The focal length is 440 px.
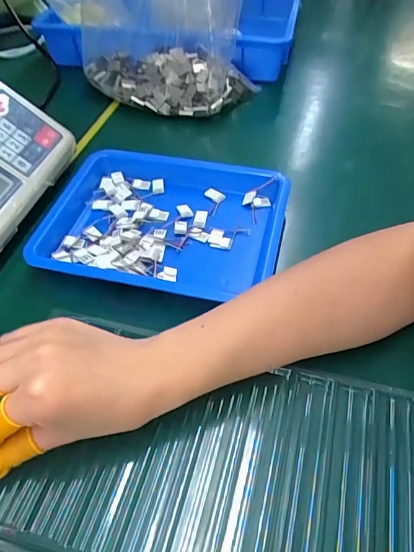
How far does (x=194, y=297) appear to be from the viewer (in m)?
0.35

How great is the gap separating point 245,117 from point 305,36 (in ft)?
1.04

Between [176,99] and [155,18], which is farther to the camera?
[155,18]

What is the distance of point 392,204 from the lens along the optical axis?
0.48 metres

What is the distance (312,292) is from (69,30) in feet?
1.78

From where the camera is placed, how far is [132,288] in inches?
14.35

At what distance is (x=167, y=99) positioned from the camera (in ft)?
1.83

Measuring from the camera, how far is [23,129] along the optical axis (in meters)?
0.45

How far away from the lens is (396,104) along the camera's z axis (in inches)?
23.53

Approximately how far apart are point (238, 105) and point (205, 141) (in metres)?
0.07

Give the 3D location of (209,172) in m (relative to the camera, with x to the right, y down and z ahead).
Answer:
(0.003, -0.107, 0.460)

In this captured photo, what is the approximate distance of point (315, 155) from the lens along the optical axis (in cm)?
48.9

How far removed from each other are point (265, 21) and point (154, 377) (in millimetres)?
702

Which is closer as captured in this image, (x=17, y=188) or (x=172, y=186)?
(x=17, y=188)

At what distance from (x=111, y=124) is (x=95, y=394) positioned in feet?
1.43

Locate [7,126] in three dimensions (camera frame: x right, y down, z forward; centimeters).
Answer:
(-19.9, -15.0, 44.3)

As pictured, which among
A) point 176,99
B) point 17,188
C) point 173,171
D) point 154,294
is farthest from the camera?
point 176,99

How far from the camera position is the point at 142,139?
0.59 m

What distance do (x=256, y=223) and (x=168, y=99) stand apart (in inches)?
9.08

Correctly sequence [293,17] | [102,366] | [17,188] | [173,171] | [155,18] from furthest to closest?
[293,17] → [155,18] → [173,171] → [17,188] → [102,366]

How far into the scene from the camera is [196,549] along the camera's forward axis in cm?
26.0

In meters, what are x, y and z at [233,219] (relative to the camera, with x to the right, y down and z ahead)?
(0.027, -0.056, 0.437)

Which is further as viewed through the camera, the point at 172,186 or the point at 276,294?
the point at 172,186
